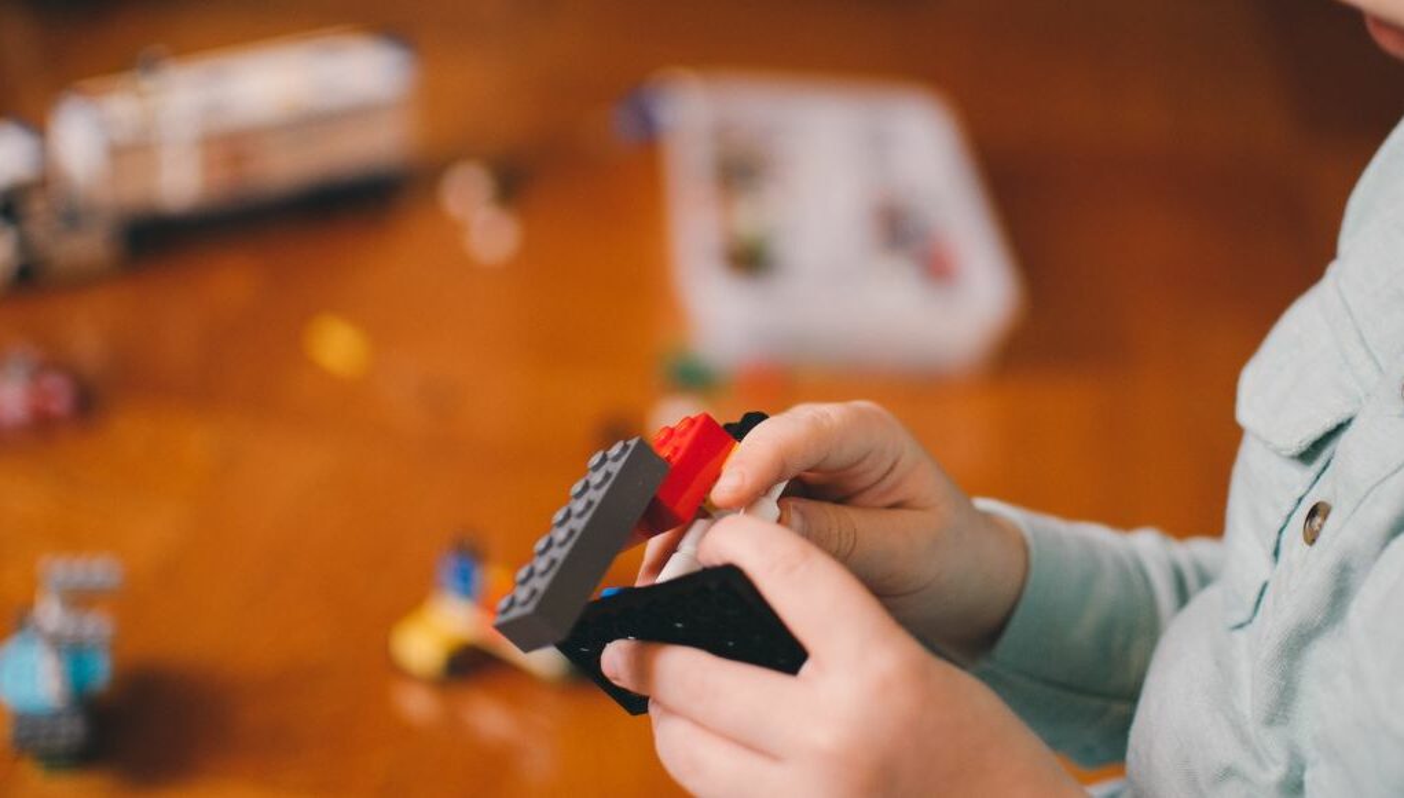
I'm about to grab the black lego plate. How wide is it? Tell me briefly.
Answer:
The real-world width of the black lego plate is close to 26 millimeters.
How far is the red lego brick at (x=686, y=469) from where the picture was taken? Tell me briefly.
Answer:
The distance between the lens and the red lego brick at (x=686, y=469) is 364 millimeters.
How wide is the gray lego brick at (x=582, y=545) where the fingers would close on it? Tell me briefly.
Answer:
The true width of the gray lego brick at (x=582, y=545) is 13 millimeters.
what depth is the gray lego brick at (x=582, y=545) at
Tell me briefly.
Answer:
Measured from the camera, the gray lego brick at (x=582, y=545) is 348 millimeters away.
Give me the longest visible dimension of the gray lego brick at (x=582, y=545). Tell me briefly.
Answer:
At its longest, the gray lego brick at (x=582, y=545) measures roughly 45 millimeters.
